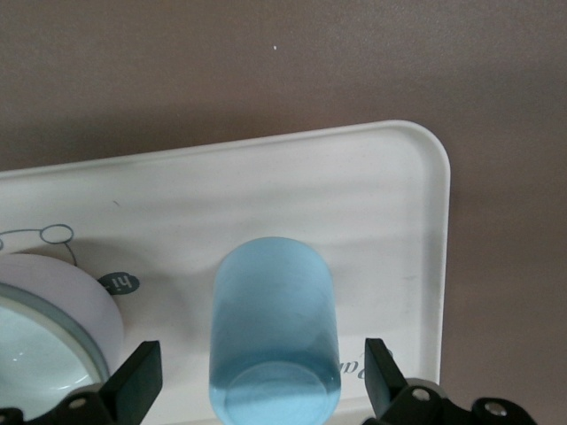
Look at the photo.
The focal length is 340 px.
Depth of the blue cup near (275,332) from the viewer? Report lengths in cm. 13.6
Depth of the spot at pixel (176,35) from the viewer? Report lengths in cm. 16.6
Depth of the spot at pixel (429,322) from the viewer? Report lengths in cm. 23.4
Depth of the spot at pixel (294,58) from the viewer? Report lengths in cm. 17.3
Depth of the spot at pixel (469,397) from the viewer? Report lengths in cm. 26.5
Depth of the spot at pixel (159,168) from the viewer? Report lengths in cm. 18.8
